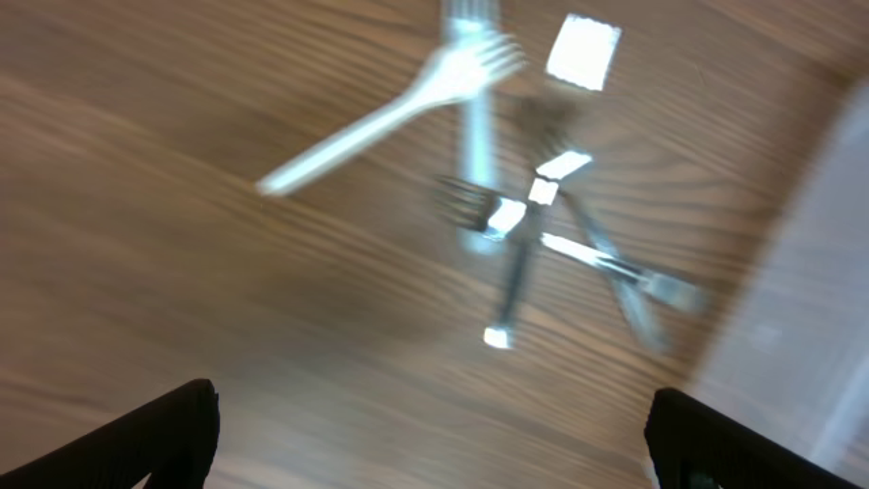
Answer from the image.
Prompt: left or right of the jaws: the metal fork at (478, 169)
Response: right

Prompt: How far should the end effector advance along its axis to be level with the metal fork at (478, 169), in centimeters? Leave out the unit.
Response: 18.9

